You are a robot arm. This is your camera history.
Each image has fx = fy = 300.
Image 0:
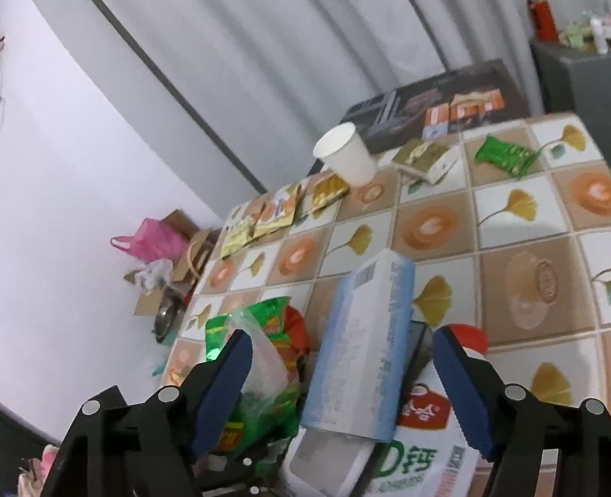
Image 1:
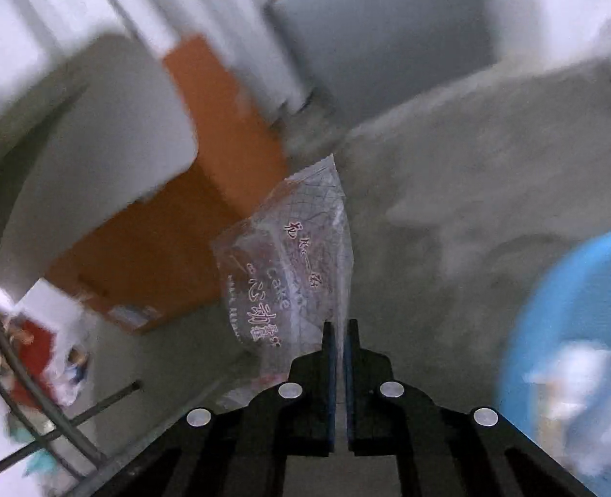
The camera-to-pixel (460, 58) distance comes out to 0.643 m.
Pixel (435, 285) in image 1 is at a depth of 0.414 m.
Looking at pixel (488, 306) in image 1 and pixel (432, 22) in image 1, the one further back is pixel (432, 22) in image 1.
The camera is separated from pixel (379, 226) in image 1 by 0.524 m.
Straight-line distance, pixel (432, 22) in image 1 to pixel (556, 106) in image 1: 0.387 m.
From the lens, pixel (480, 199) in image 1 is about 0.453 m away.
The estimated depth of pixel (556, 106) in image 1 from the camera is 0.477 m.
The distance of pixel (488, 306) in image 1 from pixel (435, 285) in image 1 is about 0.088 m.
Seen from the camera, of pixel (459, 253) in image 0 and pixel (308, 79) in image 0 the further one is pixel (308, 79) in image 0.
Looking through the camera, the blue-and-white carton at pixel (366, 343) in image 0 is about 0.170 m away.
